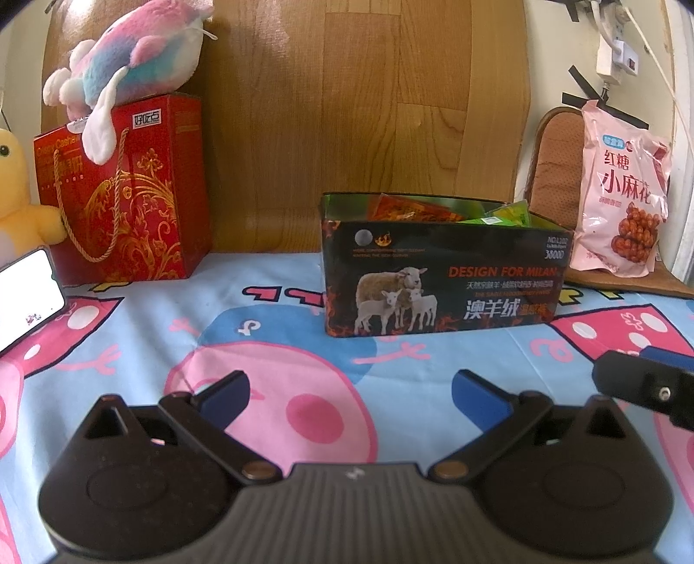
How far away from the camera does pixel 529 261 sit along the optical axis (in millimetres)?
221

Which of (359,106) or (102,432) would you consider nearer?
(102,432)

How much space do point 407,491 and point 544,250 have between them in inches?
8.95

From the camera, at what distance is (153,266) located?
1.007ft

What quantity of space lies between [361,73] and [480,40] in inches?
6.38

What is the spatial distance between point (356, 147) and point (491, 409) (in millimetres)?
351

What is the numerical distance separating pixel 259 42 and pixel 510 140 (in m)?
0.35

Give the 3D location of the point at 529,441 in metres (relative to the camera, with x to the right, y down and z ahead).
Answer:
(0.047, 0.039, 0.072)

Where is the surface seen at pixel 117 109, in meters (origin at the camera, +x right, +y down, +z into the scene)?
(-0.235, -0.186, 0.213)

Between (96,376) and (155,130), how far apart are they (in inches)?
8.96

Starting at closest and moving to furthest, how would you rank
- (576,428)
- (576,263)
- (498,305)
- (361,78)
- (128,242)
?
(576,428) → (498,305) → (128,242) → (361,78) → (576,263)

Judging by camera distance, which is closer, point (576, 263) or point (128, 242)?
point (128, 242)

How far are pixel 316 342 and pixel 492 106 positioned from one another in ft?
1.18

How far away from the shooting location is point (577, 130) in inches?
13.36

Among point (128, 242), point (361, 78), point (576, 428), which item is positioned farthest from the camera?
point (361, 78)

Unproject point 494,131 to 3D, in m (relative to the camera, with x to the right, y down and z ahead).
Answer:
(0.183, -0.218, 0.355)

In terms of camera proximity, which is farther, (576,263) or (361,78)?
(576,263)

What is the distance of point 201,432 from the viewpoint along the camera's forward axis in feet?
0.23

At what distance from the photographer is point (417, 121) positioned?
350 mm

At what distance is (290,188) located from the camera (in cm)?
39.2

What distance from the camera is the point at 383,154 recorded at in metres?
0.38

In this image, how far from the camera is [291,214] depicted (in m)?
0.41

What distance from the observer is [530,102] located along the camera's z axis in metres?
0.34
